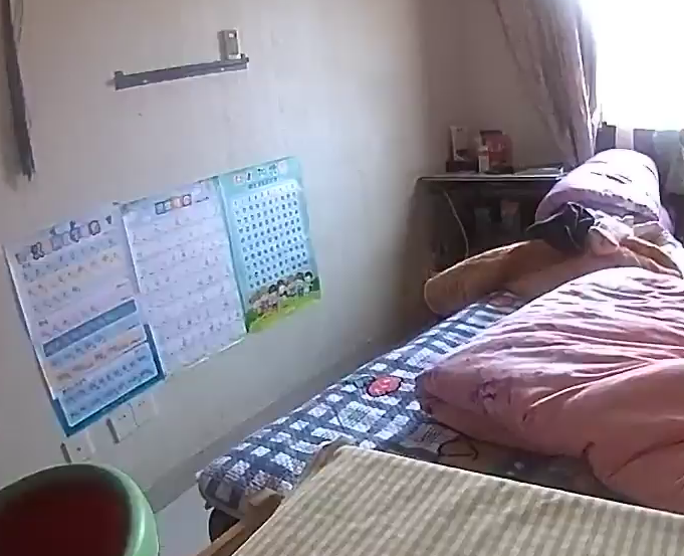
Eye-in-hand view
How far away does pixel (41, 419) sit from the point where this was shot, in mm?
1571mm.
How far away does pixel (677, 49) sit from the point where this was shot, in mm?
2269mm.
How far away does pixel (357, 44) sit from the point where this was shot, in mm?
2463mm.
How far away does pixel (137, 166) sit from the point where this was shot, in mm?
1786mm.
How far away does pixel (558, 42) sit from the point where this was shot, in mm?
2534mm.
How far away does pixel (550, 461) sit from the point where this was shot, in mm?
938mm.
